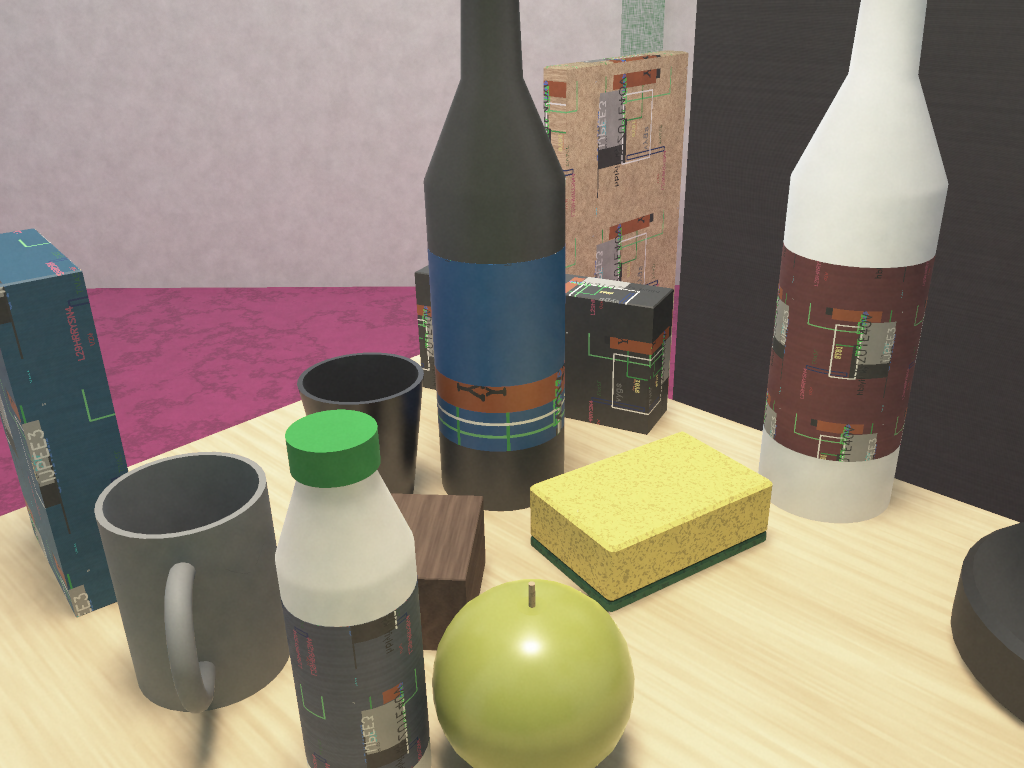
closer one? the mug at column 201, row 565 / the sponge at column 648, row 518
the mug
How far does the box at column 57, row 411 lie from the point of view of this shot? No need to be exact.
about 41cm
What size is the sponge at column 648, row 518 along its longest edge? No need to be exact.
about 12cm
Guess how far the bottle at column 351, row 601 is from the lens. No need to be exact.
about 30cm
